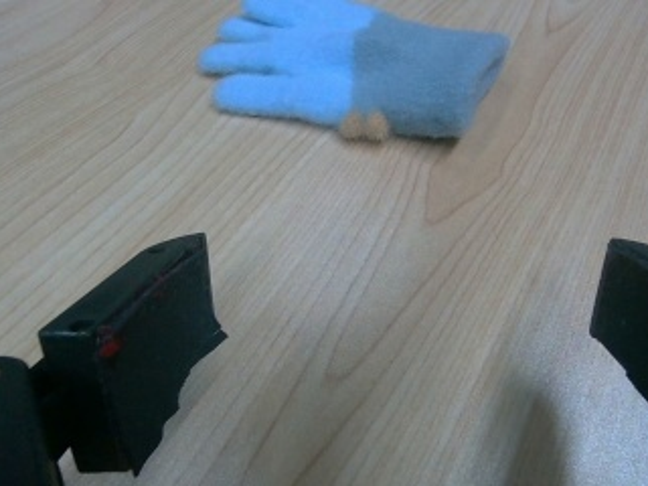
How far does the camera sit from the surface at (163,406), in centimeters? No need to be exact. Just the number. 8
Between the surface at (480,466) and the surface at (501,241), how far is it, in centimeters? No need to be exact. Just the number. 7
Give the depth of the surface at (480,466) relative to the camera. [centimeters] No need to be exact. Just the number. 10
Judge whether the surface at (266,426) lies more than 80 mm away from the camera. Yep.
